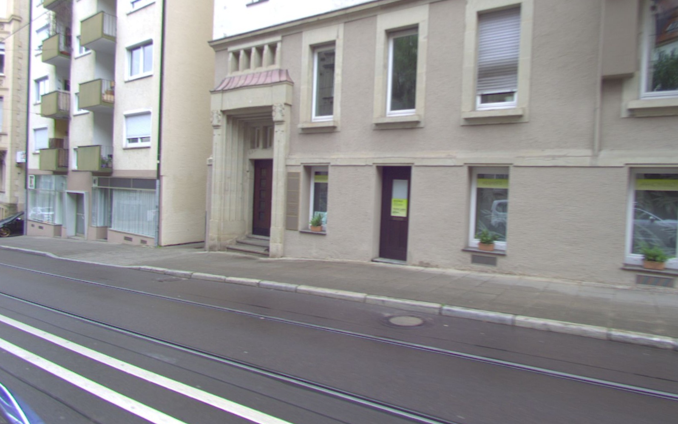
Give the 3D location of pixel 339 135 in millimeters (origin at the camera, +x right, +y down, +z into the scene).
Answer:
(10, -1889, 10714)

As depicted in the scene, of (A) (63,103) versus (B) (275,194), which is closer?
(B) (275,194)

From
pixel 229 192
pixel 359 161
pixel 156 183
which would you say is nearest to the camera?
pixel 359 161

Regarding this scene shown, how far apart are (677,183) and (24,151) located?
3277cm

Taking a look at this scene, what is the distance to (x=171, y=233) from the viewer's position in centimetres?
1596

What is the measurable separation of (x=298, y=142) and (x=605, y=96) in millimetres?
7214

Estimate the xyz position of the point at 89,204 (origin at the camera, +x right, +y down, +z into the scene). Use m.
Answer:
(-11.22, -0.35, 19.51)

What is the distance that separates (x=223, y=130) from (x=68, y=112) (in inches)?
490

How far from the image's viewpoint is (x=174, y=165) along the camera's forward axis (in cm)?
1589

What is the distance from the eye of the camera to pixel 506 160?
27.0 ft

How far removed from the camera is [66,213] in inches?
817

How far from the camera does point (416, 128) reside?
9.46m

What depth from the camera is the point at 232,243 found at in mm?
13490

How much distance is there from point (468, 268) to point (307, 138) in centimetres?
533

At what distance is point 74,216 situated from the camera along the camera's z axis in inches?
828

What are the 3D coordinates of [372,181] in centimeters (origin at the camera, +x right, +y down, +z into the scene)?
(80, -70, 1009)

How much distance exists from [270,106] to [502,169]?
259 inches

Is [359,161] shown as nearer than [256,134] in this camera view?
Yes

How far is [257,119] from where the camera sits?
13019 millimetres

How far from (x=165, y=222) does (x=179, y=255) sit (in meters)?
3.15

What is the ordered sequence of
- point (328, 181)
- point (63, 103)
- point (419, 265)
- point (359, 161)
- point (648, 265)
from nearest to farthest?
point (648, 265)
point (419, 265)
point (359, 161)
point (328, 181)
point (63, 103)

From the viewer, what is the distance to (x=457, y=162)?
347 inches
